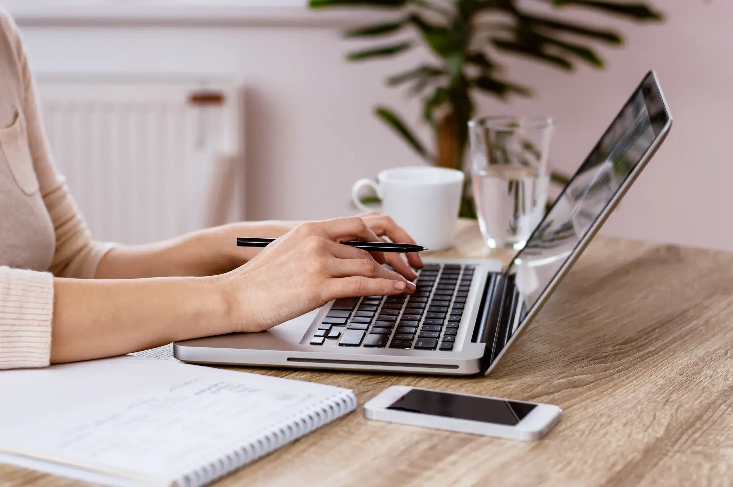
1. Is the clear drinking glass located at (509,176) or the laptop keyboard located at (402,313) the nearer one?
Out of the clear drinking glass located at (509,176) and the laptop keyboard located at (402,313), closest to the camera is the laptop keyboard.
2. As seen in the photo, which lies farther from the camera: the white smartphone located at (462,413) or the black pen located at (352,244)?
Comparing the black pen located at (352,244) and the white smartphone located at (462,413), the more distant object is the black pen.
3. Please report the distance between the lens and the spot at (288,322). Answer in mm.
From the lens, the spot at (288,322) is about 912 mm away.
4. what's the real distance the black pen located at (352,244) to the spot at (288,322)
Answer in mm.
The black pen located at (352,244) and the spot at (288,322) sit about 85 mm from each other.
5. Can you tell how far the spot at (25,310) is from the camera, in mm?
The camera depth at the spot at (25,310) is 847 mm.
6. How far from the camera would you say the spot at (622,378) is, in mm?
The spot at (622,378) lies at roughly 842 mm from the camera.
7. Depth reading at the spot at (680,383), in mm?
The distance from the camera to the spot at (680,383) is 834 mm.
